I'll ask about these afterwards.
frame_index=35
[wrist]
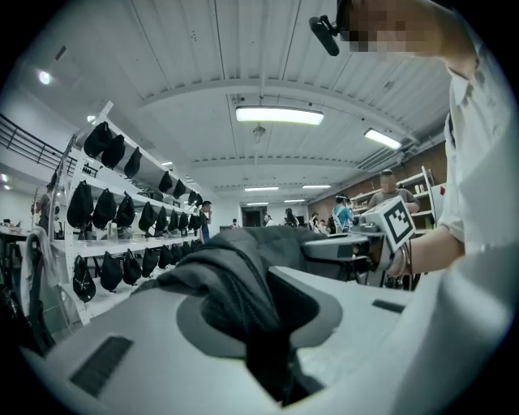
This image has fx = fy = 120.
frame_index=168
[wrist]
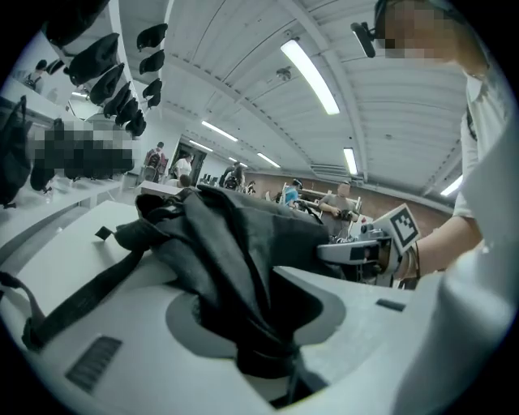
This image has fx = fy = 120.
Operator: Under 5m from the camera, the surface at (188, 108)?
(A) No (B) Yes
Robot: (B) Yes
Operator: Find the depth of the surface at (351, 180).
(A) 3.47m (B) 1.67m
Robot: (A) 3.47m
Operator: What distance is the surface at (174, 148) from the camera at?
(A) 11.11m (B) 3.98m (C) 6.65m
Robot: (B) 3.98m
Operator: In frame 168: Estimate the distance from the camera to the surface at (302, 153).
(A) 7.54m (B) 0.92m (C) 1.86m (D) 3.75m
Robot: (D) 3.75m
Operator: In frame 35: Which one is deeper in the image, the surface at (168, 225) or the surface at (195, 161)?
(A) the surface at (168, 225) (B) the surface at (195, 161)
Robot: (B) the surface at (195, 161)
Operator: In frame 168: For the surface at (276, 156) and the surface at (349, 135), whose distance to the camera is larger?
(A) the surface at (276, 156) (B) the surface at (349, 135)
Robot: (A) the surface at (276, 156)
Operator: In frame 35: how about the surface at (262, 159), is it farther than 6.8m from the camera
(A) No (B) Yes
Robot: (A) No
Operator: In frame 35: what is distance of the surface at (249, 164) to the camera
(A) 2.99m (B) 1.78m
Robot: (A) 2.99m
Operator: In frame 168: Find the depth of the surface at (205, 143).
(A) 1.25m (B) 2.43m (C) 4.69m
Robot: (C) 4.69m
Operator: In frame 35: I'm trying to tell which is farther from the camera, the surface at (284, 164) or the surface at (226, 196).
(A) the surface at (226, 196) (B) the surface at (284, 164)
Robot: (A) the surface at (226, 196)
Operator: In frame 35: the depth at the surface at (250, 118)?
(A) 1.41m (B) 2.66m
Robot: (A) 1.41m
